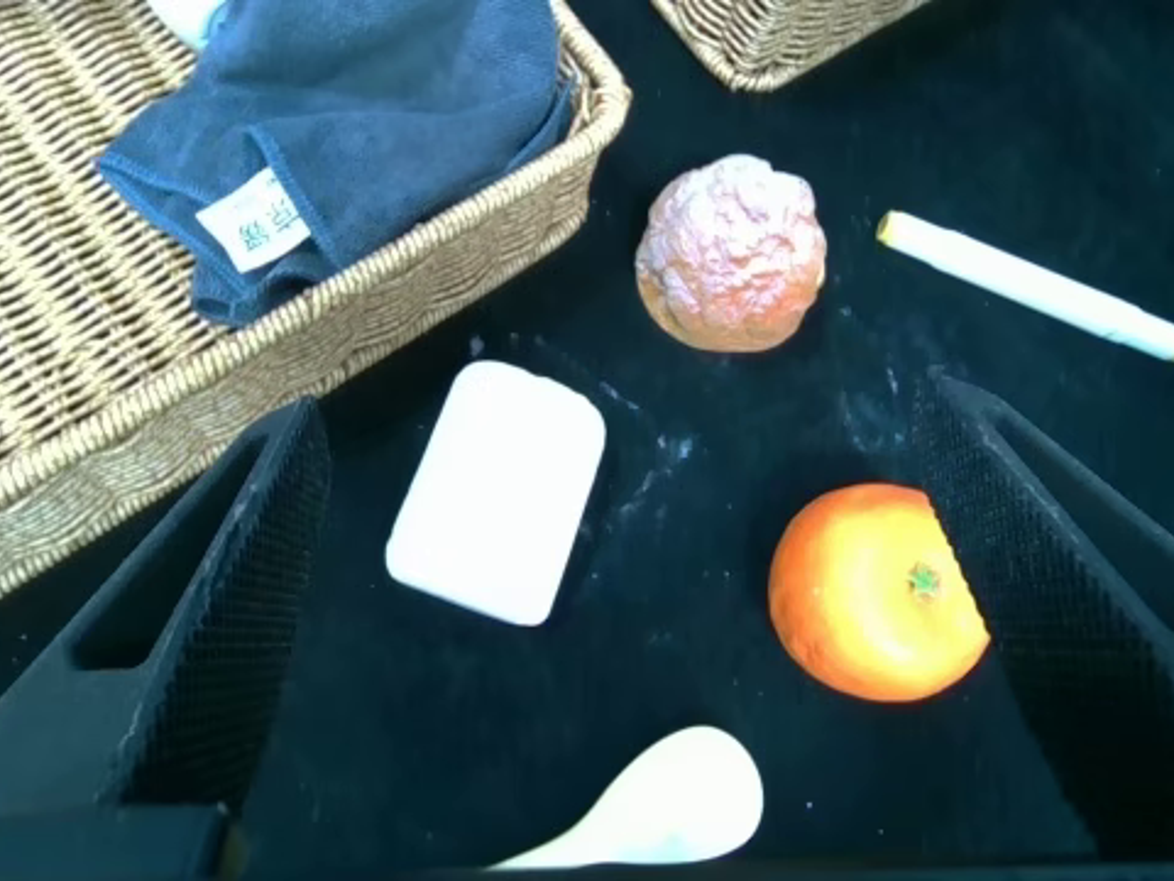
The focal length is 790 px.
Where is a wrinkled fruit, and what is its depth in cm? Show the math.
Position in the image: (732, 253)
Edges: (730, 155), (730, 351)
Span in pixels = 351 − 155 = 196 px
Actual span ≈ 7.4 cm
Distance from the camera = focal length × actual span ÷ span in pixels = 790 × 7.4 ÷ 196 = 29.8 cm
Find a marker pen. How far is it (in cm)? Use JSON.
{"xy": [1035, 285], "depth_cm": 35.2}
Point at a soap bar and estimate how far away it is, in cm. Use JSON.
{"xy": [497, 490], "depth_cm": 27.3}
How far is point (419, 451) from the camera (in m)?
0.295
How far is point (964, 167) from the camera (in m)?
0.382
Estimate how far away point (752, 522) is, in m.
0.308
